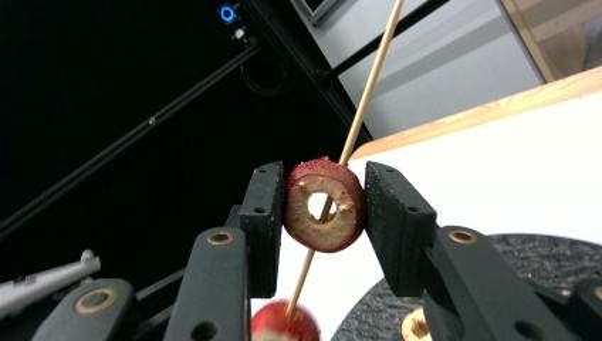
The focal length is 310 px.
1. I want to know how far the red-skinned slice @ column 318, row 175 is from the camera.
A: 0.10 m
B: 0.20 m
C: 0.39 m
A: 0.10 m
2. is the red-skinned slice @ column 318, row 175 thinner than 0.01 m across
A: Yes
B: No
B: No
